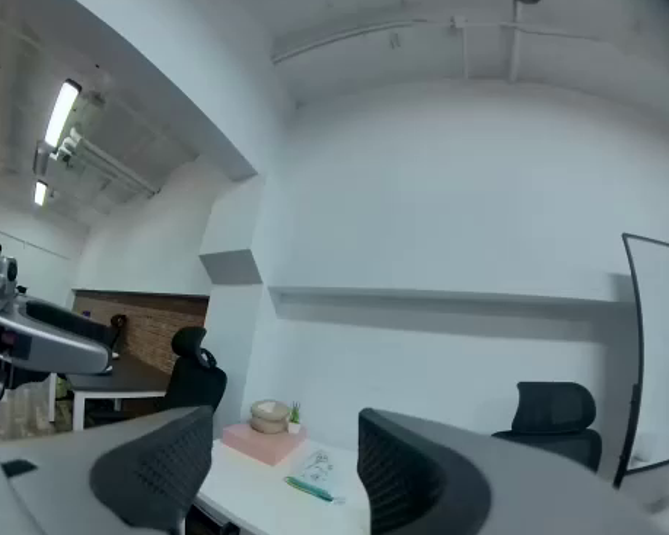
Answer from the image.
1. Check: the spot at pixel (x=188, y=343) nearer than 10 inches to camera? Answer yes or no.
no
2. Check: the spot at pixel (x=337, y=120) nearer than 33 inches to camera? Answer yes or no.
no
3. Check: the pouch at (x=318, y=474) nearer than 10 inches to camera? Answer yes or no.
no
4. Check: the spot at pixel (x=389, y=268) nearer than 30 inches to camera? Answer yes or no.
no
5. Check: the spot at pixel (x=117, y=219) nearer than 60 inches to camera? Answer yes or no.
no
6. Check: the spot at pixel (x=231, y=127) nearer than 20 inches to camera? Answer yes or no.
no
